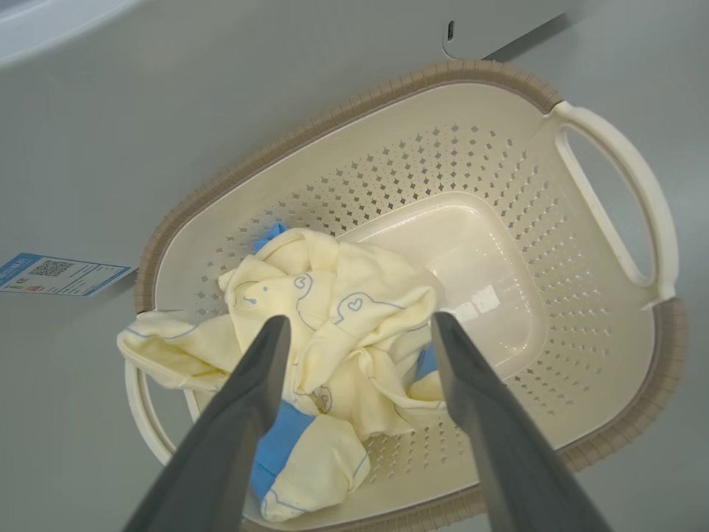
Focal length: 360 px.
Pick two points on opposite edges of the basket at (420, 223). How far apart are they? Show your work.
Actual size ≈ 24.9 cm
Edge pixels: (244, 159), (683, 320)
Size in pixels = √((683 − 244)² + (320 − 159)²) = 468 px
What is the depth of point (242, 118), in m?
0.246
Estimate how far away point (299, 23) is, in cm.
20.0
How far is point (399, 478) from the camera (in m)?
0.215
